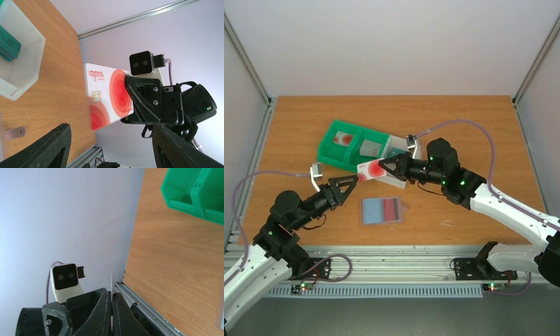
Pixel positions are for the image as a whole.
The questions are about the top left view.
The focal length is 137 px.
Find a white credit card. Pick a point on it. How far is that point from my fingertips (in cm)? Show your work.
Where the fingertips would meet: pixel (111, 131), depth ≈ 9.5 cm
White credit card: pixel (108, 96), depth ≈ 12.9 cm
Forward = object depth − fingertip depth = 12.9 − 9.5 = 3.4 cm
Right of the fingertips ≈ -0.3 cm
Down from the fingertips ≈ -2.1 cm
Straight-line distance = √(forward² + right² + down²) = √(3.4² + (-0.3)² + (-2.1)²) = 4.0 cm
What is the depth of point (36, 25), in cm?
48.2
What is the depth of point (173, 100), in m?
0.205
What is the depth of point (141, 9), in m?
0.822
